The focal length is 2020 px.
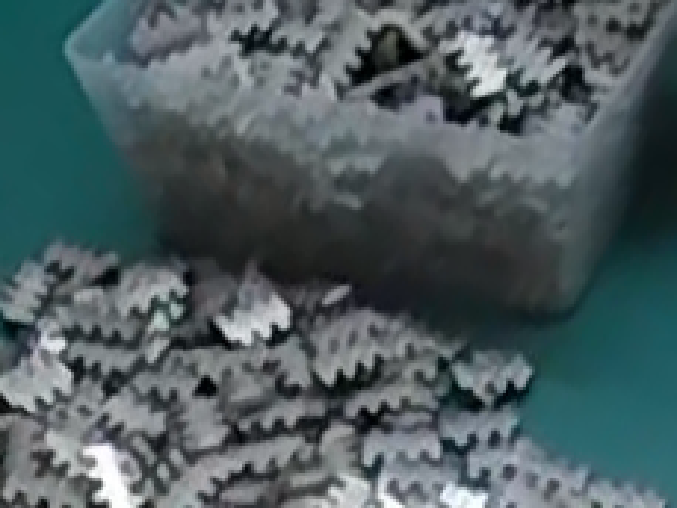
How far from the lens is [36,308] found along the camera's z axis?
563 millimetres

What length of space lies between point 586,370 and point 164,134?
0.13 m

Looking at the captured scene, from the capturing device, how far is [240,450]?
49.4 centimetres

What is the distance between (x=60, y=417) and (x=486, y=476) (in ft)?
0.35

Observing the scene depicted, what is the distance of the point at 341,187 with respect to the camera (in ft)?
1.78

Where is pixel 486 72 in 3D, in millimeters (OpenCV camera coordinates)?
(40, -49, 544)

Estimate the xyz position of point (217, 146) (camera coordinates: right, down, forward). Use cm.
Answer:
(-3.3, -2.9, 55.5)

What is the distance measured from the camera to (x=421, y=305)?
0.55m

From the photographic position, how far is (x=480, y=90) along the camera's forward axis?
0.54 metres

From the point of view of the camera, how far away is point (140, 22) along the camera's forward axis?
0.57m

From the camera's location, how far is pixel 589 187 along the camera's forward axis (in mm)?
519

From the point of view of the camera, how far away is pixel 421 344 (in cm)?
52.6

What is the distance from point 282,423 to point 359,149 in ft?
0.26

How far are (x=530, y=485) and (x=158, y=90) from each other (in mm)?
155

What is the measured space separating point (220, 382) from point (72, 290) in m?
0.07

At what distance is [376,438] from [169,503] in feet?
0.19

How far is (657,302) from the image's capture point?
546 mm

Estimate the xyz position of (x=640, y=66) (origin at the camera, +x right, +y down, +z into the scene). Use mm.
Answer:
(79, -49, 530)
